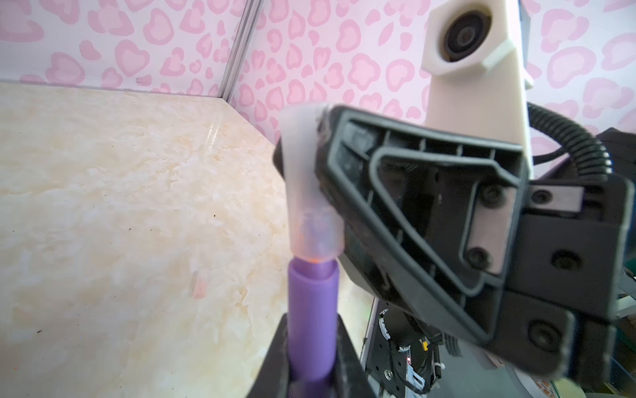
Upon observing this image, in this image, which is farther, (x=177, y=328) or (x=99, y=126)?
(x=99, y=126)

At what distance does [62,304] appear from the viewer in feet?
0.737

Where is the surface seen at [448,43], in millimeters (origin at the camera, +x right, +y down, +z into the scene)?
(71, -73, 113)

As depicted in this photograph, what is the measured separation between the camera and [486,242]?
0.078 m

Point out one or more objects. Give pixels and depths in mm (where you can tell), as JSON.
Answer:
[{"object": "table", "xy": [103, 172], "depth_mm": 346}, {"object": "purple pen", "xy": [311, 302], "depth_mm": 60}, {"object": "clear cap", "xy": [308, 192]}]

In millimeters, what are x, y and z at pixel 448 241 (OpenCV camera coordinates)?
(50, 14, 80)

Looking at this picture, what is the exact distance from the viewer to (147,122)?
18.79 inches

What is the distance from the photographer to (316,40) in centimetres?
63.9

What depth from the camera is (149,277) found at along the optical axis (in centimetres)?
28.2

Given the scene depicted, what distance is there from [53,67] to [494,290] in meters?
0.699

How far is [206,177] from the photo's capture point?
0.459m

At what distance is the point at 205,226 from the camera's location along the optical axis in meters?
0.378

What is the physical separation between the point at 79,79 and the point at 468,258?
706 millimetres

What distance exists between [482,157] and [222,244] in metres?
0.368

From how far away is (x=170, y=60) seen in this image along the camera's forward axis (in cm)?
58.6

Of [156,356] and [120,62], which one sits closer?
[156,356]

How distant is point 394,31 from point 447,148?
639 millimetres
